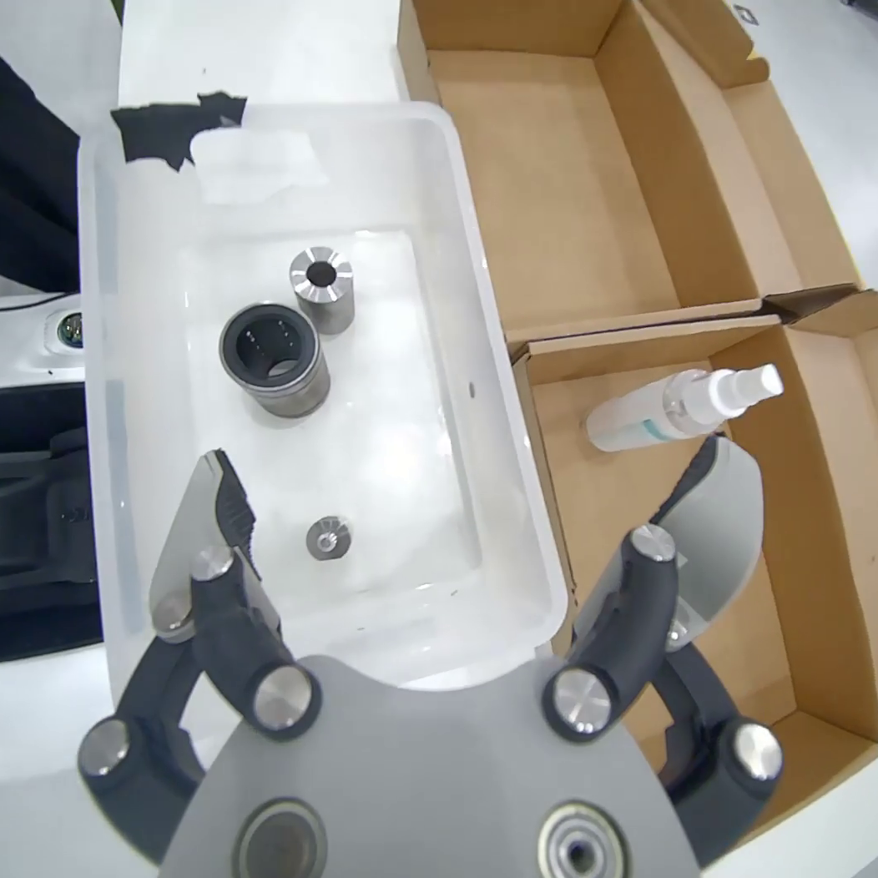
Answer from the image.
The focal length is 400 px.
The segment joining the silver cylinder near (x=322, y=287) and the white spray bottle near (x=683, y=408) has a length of 8.8 inches.
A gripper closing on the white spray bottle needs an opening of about 1.5 inches.
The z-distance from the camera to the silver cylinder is 9.6 inches.
